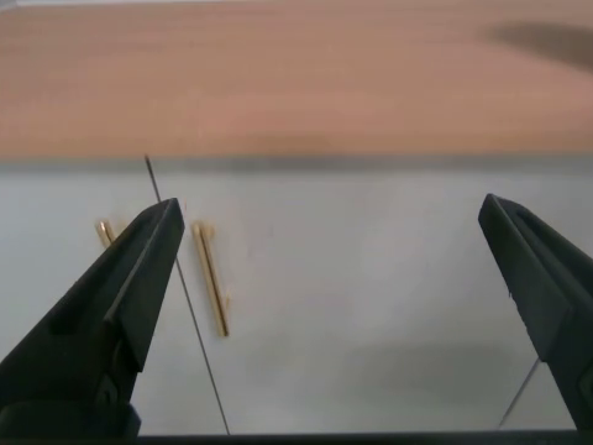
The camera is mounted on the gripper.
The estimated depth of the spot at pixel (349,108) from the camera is 31.8 cm.
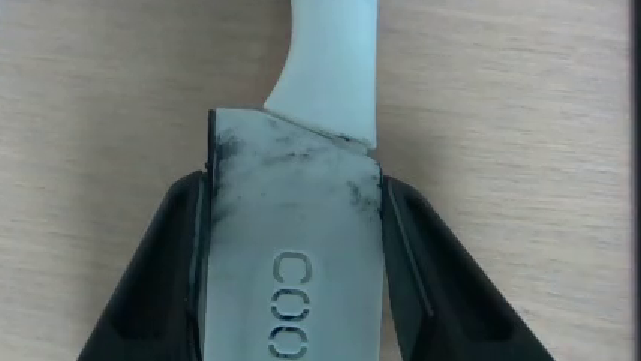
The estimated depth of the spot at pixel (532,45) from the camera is 16.0 cm.
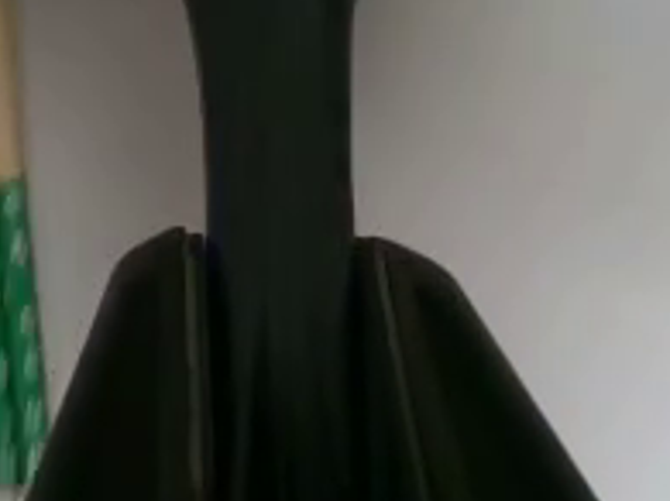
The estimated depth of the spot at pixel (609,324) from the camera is 26.1 cm.
